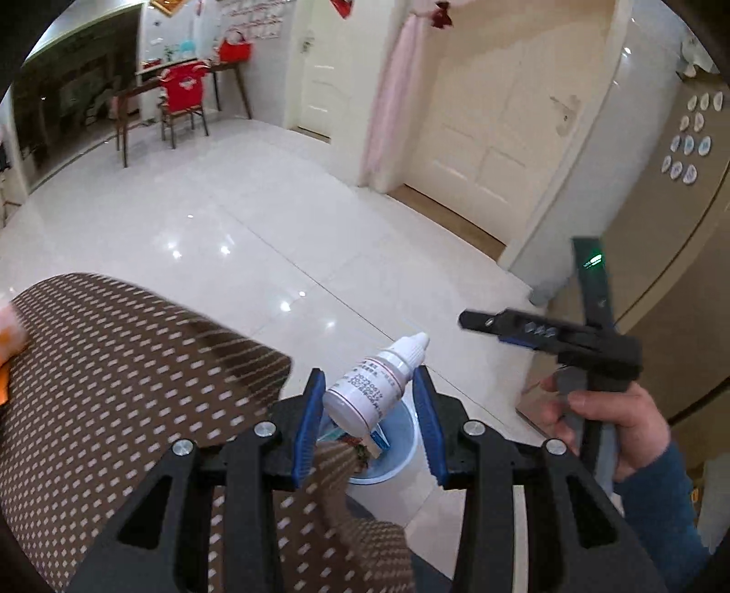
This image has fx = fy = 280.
Operator: which of the small white plastic dropper bottle at [371, 396] and the spot at [539, 208] does the camera see from farther away
Robot: The spot at [539, 208].
Operator: which of the spot at [591, 378] and the round blue plastic bin at [402, 449] does the camera see from farther away
Robot: The round blue plastic bin at [402, 449].
Operator: which of the spot at [533, 231] and the spot at [599, 214] does the camera see from farther away
Robot: The spot at [533, 231].
Operator: which of the spot at [254, 105] and the spot at [163, 245] does the camera see from farther away
Robot: The spot at [254, 105].
Operator: what depth is the spot at [552, 209] at
No need to be exact.
Robot: Close to 43 inches.
